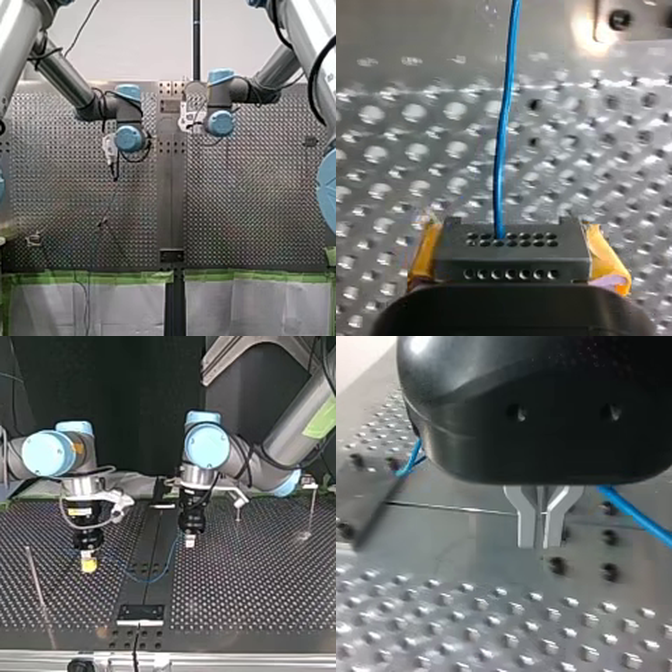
Q: Along the viewing direction, how far away is the point at <623, 104>? In inches, please.
A: 9 in
Q: Along the viewing direction, how far away is the point at <555, 220>? In inches, please.
A: 9 in
Q: Along the viewing direction, how far away is the point at <646, 182>? In inches, please.
A: 9 in
Q: Along the viewing direction, how far away is the point at <658, 156>? In inches, please.
A: 9 in
Q: Along the viewing direction, how far away is the point at <348, 220>? In inches, please.
A: 9 in
Q: Along the viewing direction, how far away is the point at <517, 211>? In inches, please.
A: 9 in
Q: what is distance of the point at <346, 37> to the camera
In inches, please.
A: 8 in
